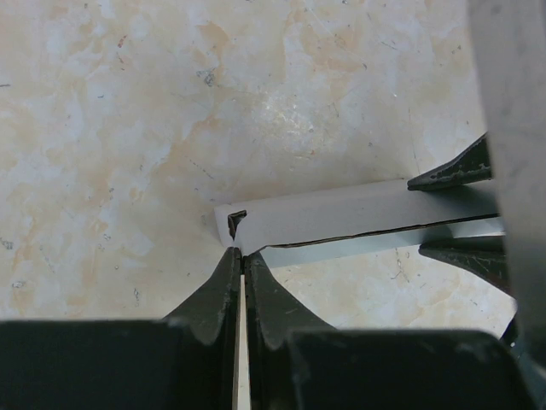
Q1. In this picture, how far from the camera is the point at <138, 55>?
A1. 0.214 meters

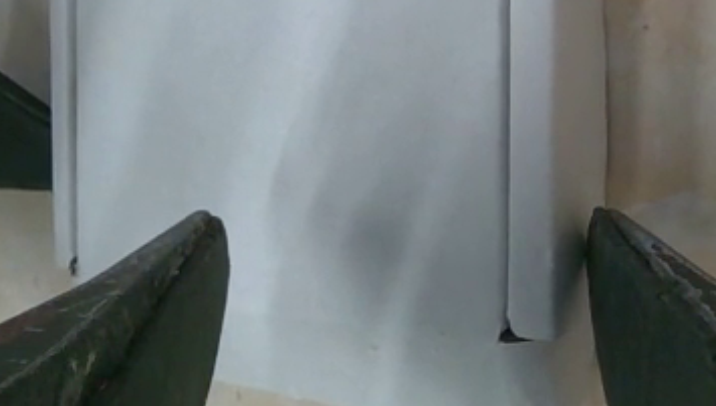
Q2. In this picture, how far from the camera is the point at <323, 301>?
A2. 0.170 meters

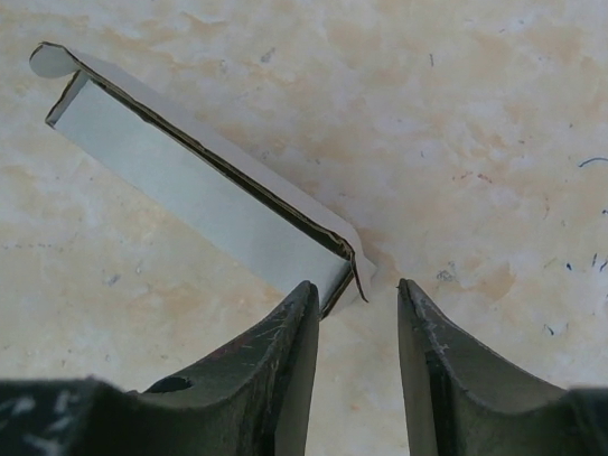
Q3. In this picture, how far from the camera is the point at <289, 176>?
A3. 0.259 meters

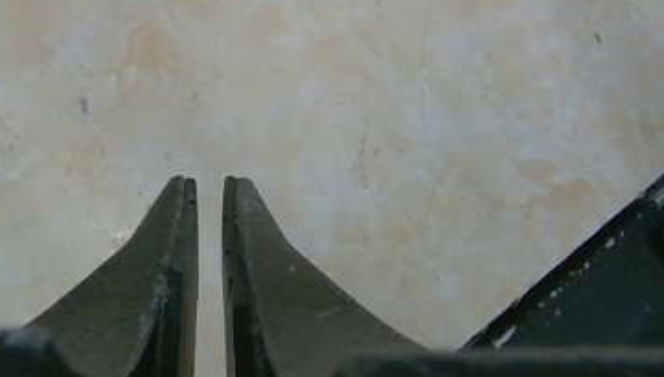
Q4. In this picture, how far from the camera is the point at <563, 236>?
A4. 0.428 meters

